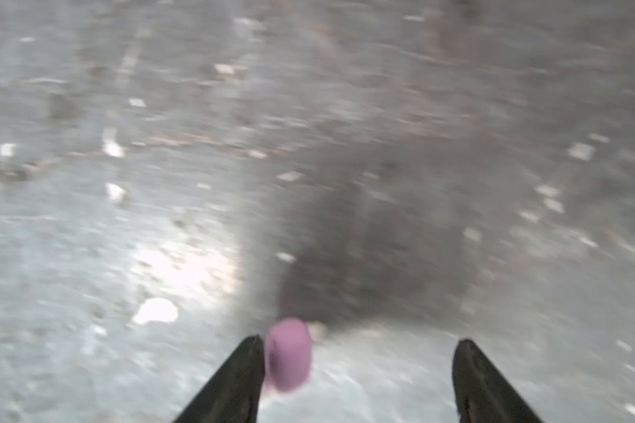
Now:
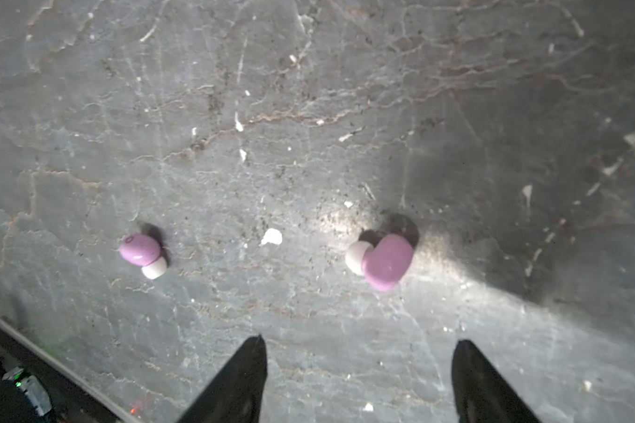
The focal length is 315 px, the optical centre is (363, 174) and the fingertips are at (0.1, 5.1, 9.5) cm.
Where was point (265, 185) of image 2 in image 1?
[153, 237]
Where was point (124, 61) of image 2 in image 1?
out of view
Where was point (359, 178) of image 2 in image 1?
[304, 226]
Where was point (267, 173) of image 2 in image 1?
[158, 220]
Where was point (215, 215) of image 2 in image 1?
[37, 289]
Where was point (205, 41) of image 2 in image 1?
[58, 11]
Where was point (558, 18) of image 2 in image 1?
[506, 87]
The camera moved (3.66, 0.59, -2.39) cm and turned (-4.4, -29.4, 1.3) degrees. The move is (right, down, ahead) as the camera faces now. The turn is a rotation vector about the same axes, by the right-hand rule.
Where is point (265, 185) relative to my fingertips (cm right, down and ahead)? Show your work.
Match in image 1: (153, 237)
Lens distortion: small
Corrected for the turn = (153, 237) rotated by (4.4, 29.4, -1.3) degrees = (341, 206)
Disparity in x = 341 - 265 = 76 px
Pixels from centre = 341 - 363 = -22 px
Depth = (focal length * move right - pixels from centre * move ahead) / disparity = (315 * 3.66 - (-22) * (-2.39)) / 76 = (1152.9 - 52.58) / 76 = 1100.32 / 76 = 14.5 cm
Right of the camera = (x - centre x) * depth / focal length = (265 - 363) * 14.5 / 315 = -4.5 cm
Down from the camera = (y - centre y) * depth / focal length = (185 - 174) * 14.5 / 315 = 0.5 cm
Offset = (right, down, depth) - fingertips = (-4.5, 0.5, 14.5) - (0.1, 5.1, 9.5) = (-4.6, -4.6, 5.0) cm
Would closing now pinch that exact spot? no
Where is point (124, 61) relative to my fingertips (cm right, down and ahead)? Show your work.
Match in image 1: out of view, so can't triangulate
Depth by eye ≈ 16.0 cm
Right of the camera ≈ -12.1 cm
Down from the camera ≈ -5.4 cm
Offset = (right, down, depth) - fingertips = (-12.1, -5.4, 16.0) - (0.1, 5.1, 9.5) = (-12.2, -10.5, 6.5) cm
Would closing now pinch that exact spot? no
